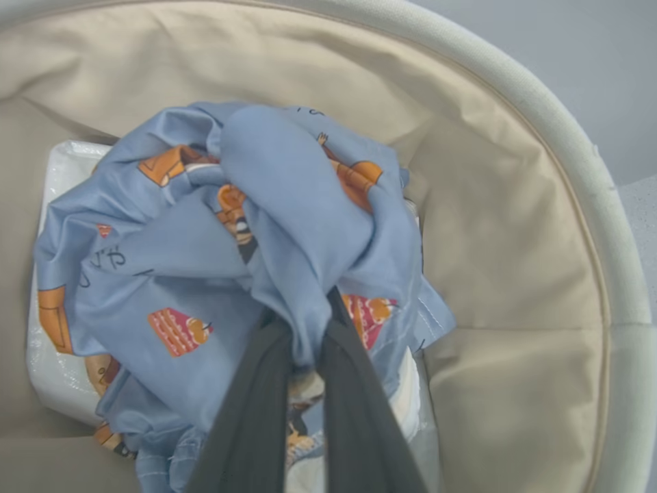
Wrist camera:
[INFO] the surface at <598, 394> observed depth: 12.5 centimeters.
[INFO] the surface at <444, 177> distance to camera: 18.6 centimeters.
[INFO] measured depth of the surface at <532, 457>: 13.9 centimeters.
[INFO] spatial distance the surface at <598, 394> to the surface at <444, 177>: 11.7 centimeters.
